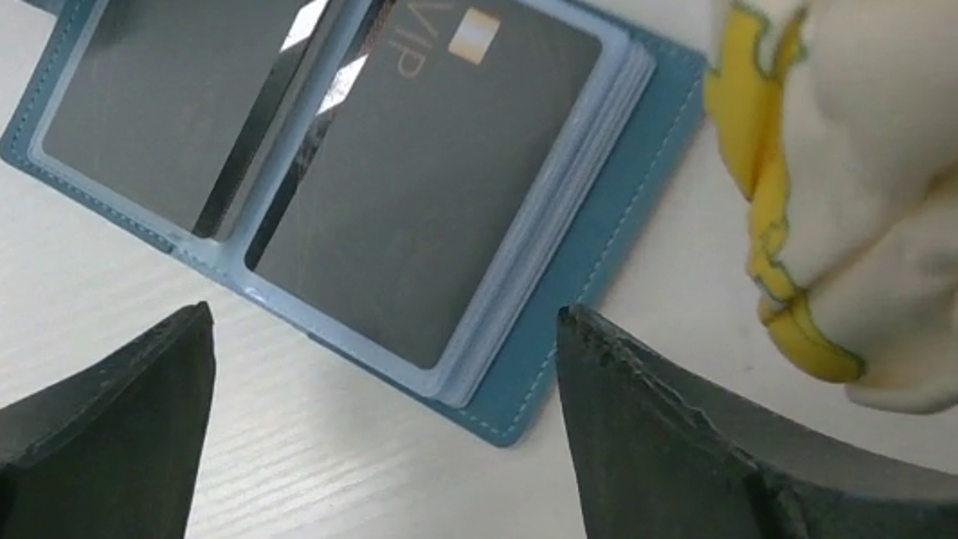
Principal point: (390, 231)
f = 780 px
Find x, y, z, in m, such that the dark credit card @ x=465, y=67 is at the fingertip point plus (x, y, z) along the camera axes x right, y down, z forward. (0.019, -0.055, 0.034)
